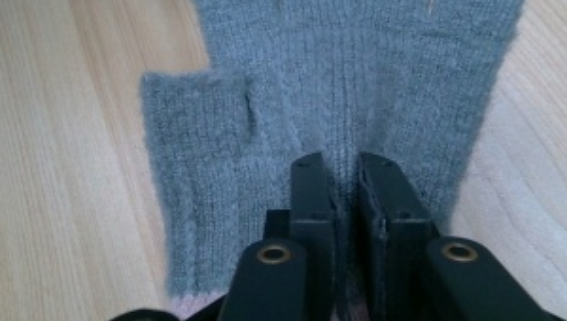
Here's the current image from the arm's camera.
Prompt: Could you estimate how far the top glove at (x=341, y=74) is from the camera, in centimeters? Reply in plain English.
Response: Measured from the camera, the top glove at (x=341, y=74) is 10.1 centimeters away.

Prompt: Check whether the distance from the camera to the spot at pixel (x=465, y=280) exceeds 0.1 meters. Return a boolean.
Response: False

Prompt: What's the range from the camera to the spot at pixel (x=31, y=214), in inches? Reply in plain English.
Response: The spot at pixel (x=31, y=214) has a depth from the camera of 7.7 inches.

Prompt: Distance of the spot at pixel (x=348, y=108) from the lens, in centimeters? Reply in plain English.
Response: In camera coordinates, the spot at pixel (x=348, y=108) has a depth of 10.1 centimeters.

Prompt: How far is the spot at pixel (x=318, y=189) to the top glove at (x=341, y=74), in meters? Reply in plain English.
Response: The straight-line distance between the spot at pixel (x=318, y=189) and the top glove at (x=341, y=74) is 0.033 meters.

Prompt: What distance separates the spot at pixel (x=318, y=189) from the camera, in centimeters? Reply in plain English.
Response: The z-distance from the camera to the spot at pixel (x=318, y=189) is 8.5 centimeters.

